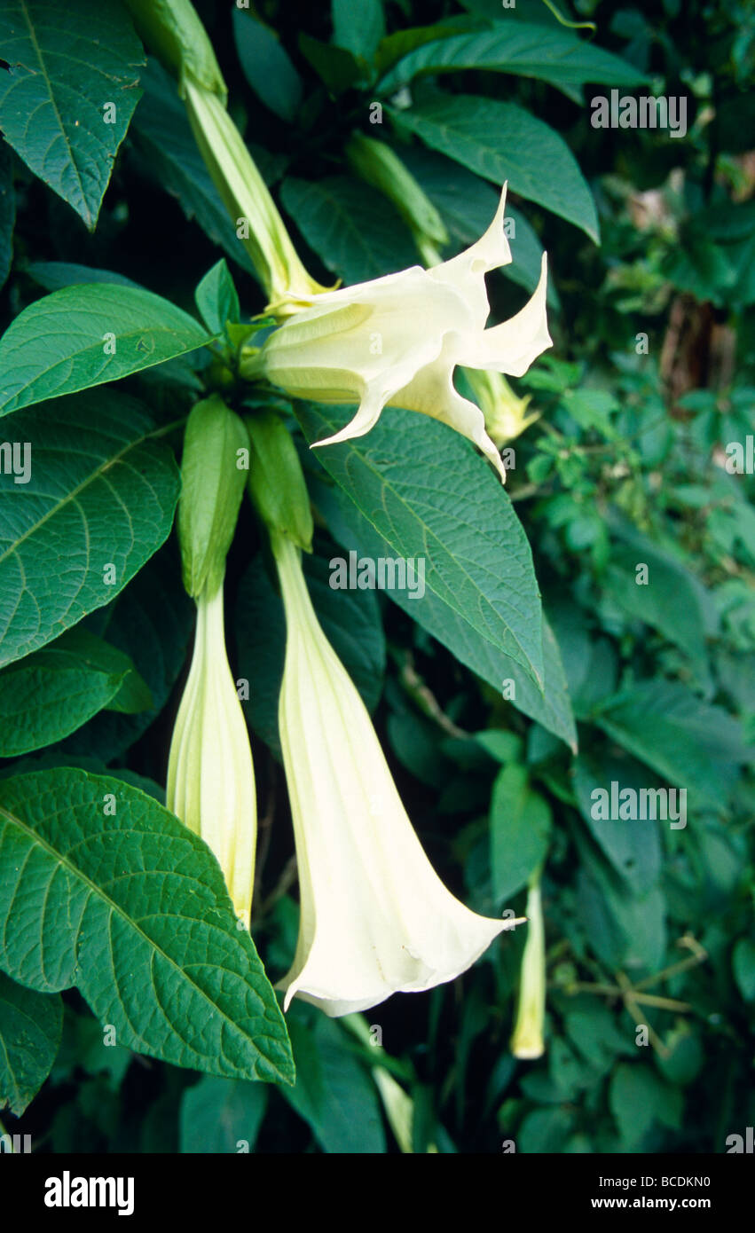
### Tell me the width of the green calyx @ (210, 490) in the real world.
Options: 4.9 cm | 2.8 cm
2.8 cm

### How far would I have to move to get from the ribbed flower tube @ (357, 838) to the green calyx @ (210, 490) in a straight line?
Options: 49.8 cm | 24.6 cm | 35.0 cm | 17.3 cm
17.3 cm

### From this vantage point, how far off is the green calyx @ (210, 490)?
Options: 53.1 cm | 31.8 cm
53.1 cm

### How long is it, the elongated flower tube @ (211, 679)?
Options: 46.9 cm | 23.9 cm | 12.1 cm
23.9 cm

